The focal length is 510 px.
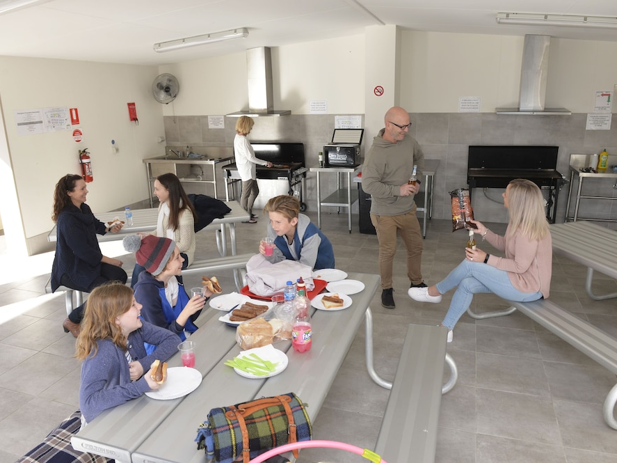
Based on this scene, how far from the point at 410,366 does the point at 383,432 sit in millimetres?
538

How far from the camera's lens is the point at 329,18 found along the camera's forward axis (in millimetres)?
5630

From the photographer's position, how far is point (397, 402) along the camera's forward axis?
2.24m

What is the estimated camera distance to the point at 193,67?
820 centimetres

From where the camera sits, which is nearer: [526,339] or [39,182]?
[526,339]

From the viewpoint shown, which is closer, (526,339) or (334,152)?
(526,339)

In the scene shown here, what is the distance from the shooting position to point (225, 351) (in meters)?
2.29

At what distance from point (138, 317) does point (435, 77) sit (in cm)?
580

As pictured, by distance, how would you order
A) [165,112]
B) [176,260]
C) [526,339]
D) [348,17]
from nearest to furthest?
[176,260] < [526,339] < [348,17] < [165,112]

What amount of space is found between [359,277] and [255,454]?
5.35 feet

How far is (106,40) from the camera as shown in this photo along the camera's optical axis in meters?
5.58

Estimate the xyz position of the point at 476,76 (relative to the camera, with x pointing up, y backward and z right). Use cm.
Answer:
(206, -668, 224)

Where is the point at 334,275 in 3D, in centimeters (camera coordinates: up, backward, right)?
(-27, -313, 16)

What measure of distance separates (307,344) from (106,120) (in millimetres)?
6280

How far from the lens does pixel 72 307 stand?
4.38 metres

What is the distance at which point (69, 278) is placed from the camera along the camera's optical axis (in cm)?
390

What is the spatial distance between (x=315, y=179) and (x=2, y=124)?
419 cm

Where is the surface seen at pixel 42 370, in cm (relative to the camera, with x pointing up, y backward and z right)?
(-98, -357, -187)

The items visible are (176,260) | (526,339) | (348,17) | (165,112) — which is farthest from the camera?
(165,112)

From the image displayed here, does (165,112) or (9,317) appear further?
(165,112)

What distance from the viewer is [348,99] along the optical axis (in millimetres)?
7363

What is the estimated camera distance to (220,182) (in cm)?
851

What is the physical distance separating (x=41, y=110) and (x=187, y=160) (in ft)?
7.46
